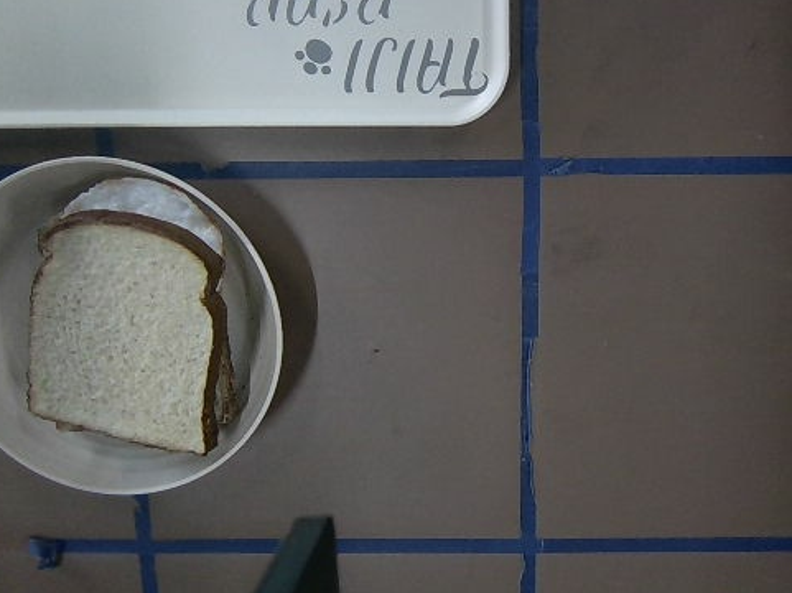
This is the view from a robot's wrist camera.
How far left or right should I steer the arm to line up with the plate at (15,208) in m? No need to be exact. My estimate is 0.29 m left.
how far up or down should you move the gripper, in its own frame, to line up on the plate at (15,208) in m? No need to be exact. Go 0.05 m up.
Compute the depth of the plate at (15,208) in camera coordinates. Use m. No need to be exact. About 0.43 m from the camera.
